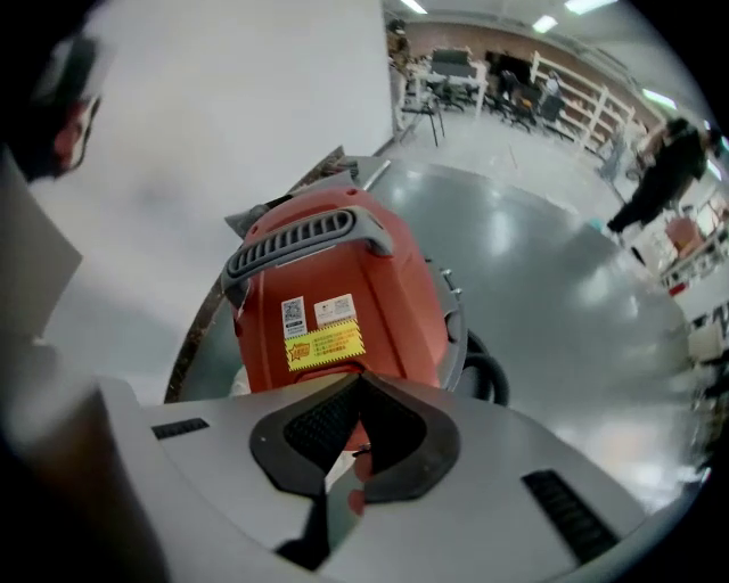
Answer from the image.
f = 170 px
* **pixel of the yellow sticker:** (324, 341)
* **can see the grey handle:** Yes.
* **pixel (252, 364) depth (from camera):** 124 mm.
